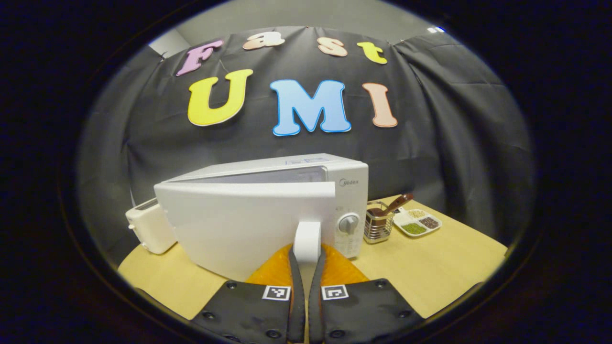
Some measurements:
(1) Check whether the distance from the camera to the white microwave at pixel x=258, y=209 exceeds 30 centimetres. True or false?
Solution: false
(2) Check whether the distance from the camera to pixel x=358, y=278 exceeds 20 centimetres. True or false?
Solution: false
(3) Check whether the distance from the camera to pixel x=326, y=63 exceeds 110 centimetres. True or false?
Solution: false
(4) Check whether the distance from the camera to pixel x=272, y=151 exceeds 30 centimetres. True or false?
Solution: true
(5) Check whether the distance from the camera to pixel x=346, y=274 exceeds 20 centimetres. True or false?
Solution: false
(6) Check whether the distance from the camera to pixel x=247, y=225 exceeds 10 centimetres. True or false?
Solution: true
(7) Given 100 centimetres, is pixel x=307, y=84 nearer the camera than that? True or false?
Solution: true
(8) Work out how far pixel x=197, y=234 is from the camera's viewpoint.
Solution: roughly 15.2 centimetres
